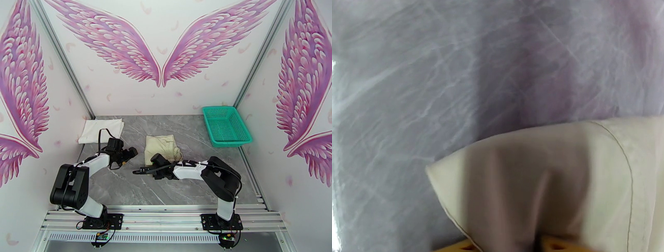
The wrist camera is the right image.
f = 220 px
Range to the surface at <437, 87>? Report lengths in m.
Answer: I'd estimate 0.086 meters.
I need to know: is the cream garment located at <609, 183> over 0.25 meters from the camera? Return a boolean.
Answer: false
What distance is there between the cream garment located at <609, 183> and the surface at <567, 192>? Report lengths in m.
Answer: Just about 0.034 meters.
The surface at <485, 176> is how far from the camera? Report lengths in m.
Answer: 0.085 meters from the camera.
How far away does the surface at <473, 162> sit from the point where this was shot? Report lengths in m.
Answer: 0.085 meters.
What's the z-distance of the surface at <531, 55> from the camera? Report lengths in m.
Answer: The depth is 0.104 meters.
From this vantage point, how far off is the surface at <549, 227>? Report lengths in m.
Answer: Its depth is about 0.093 meters.
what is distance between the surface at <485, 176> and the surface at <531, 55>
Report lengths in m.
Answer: 0.062 meters or so.
